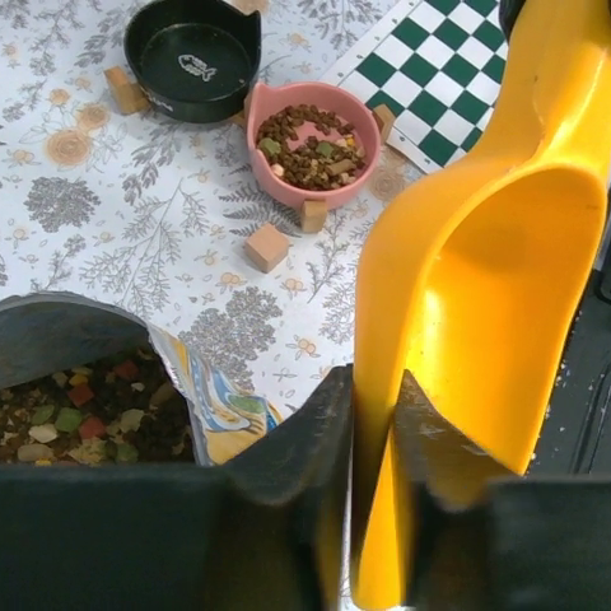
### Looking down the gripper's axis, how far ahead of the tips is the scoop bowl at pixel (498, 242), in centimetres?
Roughly 3.0 centimetres ahead of the tips.

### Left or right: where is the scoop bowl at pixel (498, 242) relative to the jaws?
Going by the photo, right.

